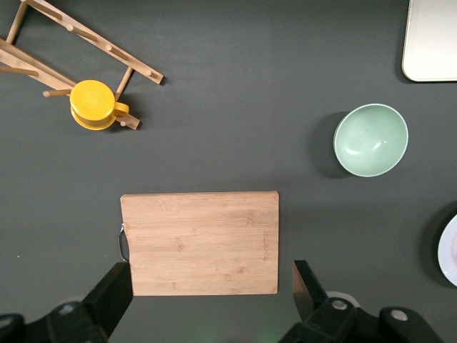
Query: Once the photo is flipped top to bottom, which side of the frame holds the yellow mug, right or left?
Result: left
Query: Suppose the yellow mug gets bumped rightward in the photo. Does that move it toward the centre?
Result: yes
